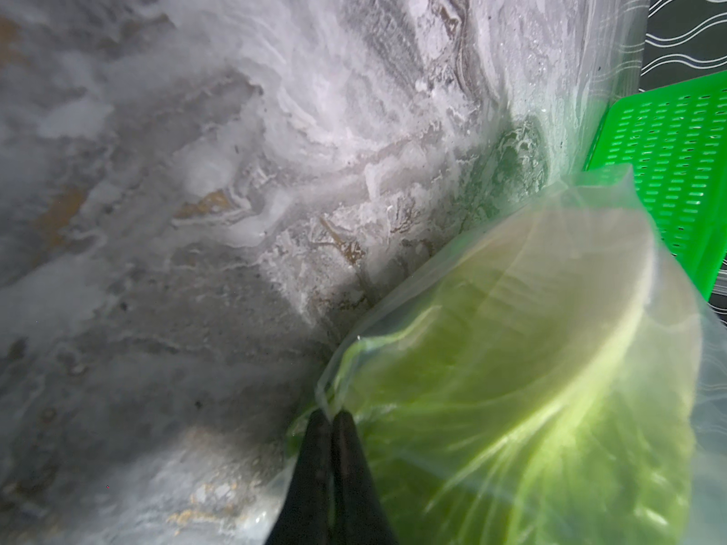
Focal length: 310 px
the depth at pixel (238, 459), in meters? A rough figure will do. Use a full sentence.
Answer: Measured from the camera, pixel (238, 459) is 0.10 m away.
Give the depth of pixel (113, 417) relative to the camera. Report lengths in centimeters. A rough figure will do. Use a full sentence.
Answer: In camera coordinates, pixel (113, 417) has a depth of 7 cm.
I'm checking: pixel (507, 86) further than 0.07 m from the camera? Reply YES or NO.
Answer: YES
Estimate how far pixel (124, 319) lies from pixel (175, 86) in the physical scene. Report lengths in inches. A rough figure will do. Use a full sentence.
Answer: Pixel (124, 319) lies at a distance from pixel (175, 86) of about 2 in.
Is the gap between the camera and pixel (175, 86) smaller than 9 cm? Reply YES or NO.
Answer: YES
